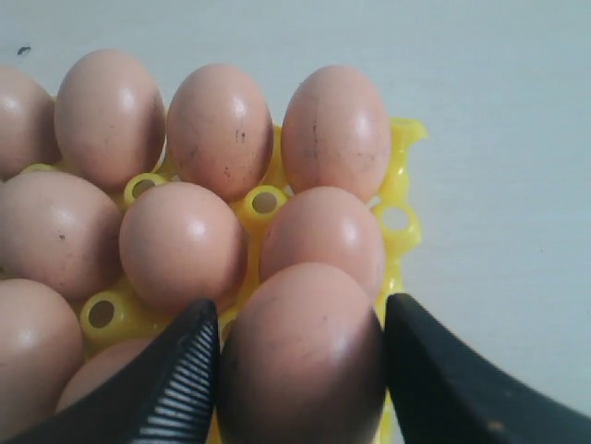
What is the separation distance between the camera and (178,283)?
0.141 meters

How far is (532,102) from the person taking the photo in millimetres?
232

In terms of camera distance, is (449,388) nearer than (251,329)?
Yes

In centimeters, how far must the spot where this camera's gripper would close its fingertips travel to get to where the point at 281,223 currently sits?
3.4

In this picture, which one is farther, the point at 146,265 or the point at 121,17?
the point at 121,17

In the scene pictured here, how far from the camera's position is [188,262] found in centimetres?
14.0

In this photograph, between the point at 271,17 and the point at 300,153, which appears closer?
the point at 300,153

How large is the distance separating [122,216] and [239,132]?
5.5 cm

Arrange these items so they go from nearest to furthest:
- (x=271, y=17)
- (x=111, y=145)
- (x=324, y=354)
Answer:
(x=324, y=354), (x=111, y=145), (x=271, y=17)

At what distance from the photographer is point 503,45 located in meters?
0.248

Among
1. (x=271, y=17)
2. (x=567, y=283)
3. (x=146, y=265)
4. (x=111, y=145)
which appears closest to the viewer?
(x=146, y=265)

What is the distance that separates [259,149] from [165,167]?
4.5cm

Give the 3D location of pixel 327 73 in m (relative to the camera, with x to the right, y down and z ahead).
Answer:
(0.012, -0.045, 0.159)

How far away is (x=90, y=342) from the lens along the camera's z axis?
150 mm

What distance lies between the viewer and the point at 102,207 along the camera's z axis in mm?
163

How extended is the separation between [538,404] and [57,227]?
5.56 inches

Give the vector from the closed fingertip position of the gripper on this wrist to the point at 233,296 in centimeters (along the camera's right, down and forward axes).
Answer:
(-2.2, -0.2, 3.5)

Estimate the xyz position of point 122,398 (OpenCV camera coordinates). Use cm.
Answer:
(-2.8, 3.1, 7.4)

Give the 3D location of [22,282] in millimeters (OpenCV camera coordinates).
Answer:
(-84, 24, 142)

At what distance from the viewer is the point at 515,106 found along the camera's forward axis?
0.760 ft

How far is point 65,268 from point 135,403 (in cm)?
9.4

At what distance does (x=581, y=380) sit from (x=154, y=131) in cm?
19.2

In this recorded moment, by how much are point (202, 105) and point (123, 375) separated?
98 millimetres

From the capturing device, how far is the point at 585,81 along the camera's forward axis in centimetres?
23.3

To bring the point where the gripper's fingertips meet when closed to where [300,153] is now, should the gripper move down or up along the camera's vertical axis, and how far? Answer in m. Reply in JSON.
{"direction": "up", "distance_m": 0.051}

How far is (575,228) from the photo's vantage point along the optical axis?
7.95 inches

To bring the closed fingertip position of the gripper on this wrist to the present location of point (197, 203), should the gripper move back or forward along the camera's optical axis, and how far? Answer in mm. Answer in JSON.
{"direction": "forward", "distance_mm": 26}
